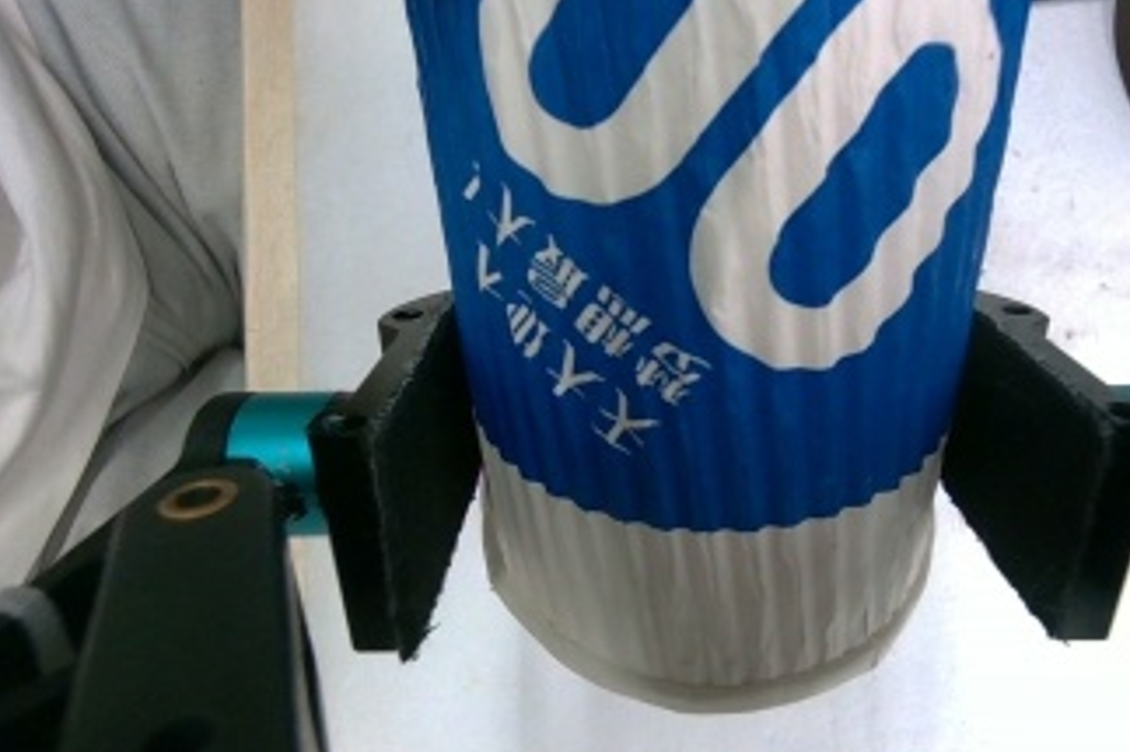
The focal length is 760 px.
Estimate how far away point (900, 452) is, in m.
0.09
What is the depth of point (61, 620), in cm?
6.7
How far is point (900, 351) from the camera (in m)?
0.08
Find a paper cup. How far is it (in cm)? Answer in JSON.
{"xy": [718, 131], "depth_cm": 6.4}
